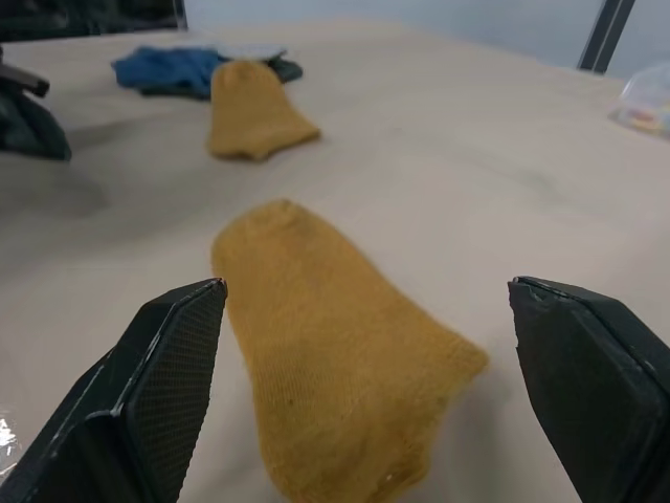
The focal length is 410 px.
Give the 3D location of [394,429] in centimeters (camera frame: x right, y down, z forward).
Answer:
(2.0, 5.4, 12.6)

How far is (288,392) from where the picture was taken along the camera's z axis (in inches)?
5.39

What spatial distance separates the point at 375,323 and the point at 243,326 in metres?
0.05

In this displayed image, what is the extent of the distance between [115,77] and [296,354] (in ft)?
1.41

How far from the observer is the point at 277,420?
0.13 m

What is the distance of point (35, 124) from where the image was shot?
206 millimetres

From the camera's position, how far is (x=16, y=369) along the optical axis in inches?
5.91

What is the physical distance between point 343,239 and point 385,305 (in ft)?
0.17

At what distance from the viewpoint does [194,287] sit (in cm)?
8.9

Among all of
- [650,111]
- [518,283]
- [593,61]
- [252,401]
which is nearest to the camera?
[518,283]

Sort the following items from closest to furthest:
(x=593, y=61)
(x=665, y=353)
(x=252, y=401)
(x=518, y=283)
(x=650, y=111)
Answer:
(x=665, y=353) → (x=518, y=283) → (x=252, y=401) → (x=650, y=111) → (x=593, y=61)

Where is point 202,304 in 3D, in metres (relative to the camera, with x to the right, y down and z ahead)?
(-0.026, 0.011, 0.086)

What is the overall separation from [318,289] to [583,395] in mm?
122

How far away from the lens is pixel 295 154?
300 millimetres

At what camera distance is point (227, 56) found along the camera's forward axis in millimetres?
421

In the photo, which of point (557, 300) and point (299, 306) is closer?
point (557, 300)

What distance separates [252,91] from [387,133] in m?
0.13

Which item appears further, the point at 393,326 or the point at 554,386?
the point at 393,326

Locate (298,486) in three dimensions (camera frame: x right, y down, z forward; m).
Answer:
(-0.009, 0.066, 0.114)

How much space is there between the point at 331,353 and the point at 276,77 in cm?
36.6

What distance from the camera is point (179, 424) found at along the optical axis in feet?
0.23

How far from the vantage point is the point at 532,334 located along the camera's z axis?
0.09 meters

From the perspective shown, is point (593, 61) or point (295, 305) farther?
point (593, 61)
